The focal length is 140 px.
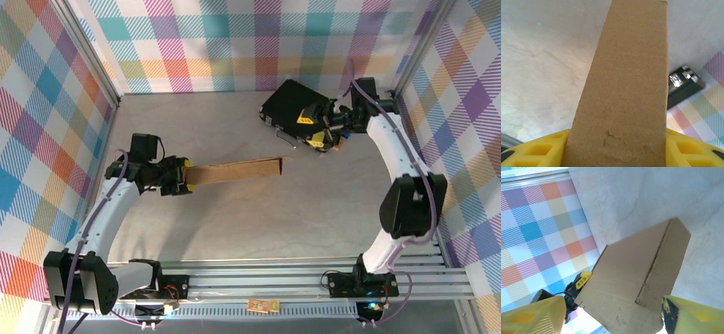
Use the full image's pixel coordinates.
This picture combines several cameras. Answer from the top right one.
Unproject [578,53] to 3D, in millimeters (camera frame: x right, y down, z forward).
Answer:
(-54, -51, 233)

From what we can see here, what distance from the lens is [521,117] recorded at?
327mm

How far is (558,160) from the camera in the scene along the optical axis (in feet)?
0.208

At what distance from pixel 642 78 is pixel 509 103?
28.8cm

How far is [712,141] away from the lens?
0.602m

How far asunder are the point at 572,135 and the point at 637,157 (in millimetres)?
34

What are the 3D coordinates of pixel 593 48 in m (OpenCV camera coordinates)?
(-0.030, -0.061, 0.236)

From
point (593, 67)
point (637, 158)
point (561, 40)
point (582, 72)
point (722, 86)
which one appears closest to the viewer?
point (637, 158)

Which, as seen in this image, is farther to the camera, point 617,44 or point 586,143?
point 617,44

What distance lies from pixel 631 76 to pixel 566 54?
0.171m

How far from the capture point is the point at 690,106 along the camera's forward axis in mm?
663

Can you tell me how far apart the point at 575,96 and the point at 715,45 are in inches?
17.59

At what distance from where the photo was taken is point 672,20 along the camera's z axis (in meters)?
0.255

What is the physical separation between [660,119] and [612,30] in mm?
67

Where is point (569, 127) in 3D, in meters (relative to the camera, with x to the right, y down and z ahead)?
(-0.152, 0.161, 0.506)

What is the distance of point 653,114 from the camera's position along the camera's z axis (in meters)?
0.073

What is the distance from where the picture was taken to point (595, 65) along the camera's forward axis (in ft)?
0.281

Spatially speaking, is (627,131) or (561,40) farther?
(561,40)

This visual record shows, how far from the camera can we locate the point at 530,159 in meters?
0.056

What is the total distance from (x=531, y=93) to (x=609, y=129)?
25.1 centimetres

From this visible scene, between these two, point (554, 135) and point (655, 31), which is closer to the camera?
point (554, 135)

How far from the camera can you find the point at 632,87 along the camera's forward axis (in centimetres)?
8.0

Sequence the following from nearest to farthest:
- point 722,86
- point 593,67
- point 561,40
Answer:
point 593,67 < point 561,40 < point 722,86
